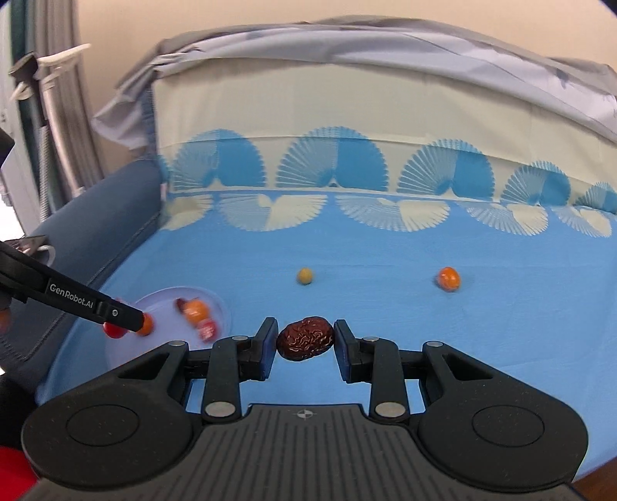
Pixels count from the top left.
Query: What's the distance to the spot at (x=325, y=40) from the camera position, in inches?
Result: 20.0 in.
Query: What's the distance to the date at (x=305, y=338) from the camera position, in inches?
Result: 5.0 in.
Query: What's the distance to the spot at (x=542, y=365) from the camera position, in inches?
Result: 10.7 in.
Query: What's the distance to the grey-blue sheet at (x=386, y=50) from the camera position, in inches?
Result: 20.2 in.
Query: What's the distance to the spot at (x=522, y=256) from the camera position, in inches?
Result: 17.9 in.
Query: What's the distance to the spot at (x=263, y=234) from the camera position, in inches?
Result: 23.6 in.
